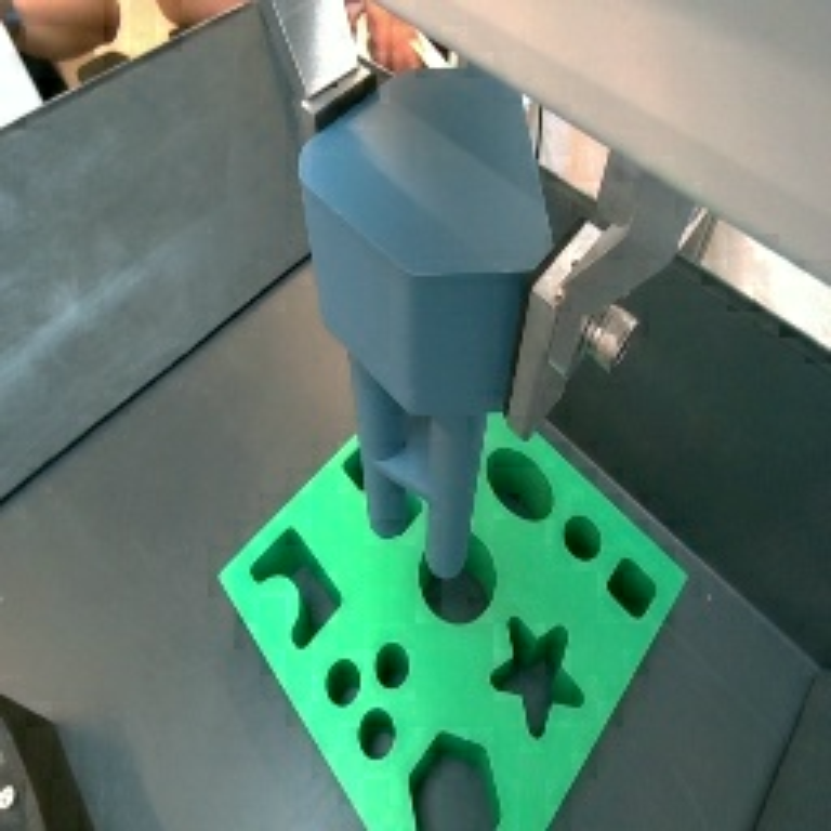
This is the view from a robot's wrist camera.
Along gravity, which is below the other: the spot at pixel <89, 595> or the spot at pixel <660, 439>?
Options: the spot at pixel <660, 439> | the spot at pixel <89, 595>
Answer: the spot at pixel <89, 595>
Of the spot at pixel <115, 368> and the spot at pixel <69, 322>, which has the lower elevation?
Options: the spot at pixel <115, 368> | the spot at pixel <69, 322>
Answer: the spot at pixel <115, 368>
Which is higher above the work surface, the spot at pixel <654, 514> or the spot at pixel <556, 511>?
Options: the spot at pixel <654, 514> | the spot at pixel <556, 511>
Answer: the spot at pixel <556, 511>
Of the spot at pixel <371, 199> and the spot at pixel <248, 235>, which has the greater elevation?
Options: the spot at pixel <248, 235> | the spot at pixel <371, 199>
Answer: the spot at pixel <371, 199>
